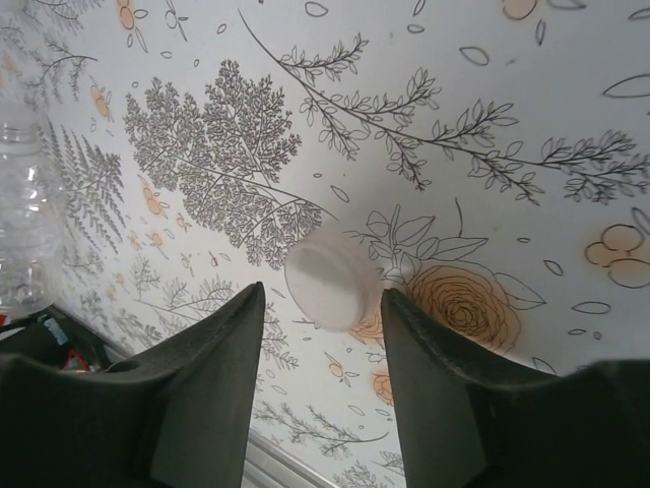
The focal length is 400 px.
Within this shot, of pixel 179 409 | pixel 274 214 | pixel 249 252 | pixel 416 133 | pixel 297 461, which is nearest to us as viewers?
pixel 179 409

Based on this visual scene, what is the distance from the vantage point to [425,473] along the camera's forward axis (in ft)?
0.282

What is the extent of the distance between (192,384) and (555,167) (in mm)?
98

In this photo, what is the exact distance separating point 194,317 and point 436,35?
0.219 m

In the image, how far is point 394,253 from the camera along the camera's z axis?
0.142 m

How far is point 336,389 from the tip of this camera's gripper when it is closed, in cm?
7.4

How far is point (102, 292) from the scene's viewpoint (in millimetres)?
348

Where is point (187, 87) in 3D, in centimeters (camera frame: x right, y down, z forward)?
(-6.0, -6.7, 17.1)

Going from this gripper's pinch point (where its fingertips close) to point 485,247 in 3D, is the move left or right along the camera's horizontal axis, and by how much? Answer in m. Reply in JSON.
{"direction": "right", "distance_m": 0.050}

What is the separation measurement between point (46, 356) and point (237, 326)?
1.507 feet

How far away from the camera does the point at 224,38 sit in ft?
0.483

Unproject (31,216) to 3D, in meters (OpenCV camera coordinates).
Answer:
(-0.266, -0.024, 0.356)

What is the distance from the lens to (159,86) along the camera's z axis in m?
0.182

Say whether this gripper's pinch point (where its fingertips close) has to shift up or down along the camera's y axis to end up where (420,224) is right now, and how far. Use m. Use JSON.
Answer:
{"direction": "up", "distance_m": 0.025}

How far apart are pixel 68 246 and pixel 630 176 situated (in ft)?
1.297

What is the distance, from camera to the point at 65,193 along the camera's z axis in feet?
0.993

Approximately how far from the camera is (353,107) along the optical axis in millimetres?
128

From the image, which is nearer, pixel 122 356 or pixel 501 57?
pixel 501 57

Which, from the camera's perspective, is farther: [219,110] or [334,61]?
[219,110]

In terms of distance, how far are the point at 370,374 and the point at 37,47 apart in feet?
0.869

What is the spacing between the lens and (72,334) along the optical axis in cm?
44.3

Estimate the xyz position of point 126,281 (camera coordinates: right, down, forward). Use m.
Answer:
(-0.153, 0.029, 0.303)

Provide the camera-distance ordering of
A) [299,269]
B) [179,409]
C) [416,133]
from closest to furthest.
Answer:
[179,409] → [416,133] → [299,269]

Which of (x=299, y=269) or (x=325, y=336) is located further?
(x=325, y=336)

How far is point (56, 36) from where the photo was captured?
8.51 inches

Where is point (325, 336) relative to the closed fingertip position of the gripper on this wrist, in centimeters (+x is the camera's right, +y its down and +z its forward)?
(0.1, 2.4, 3.7)

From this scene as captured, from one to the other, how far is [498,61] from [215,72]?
0.107 meters
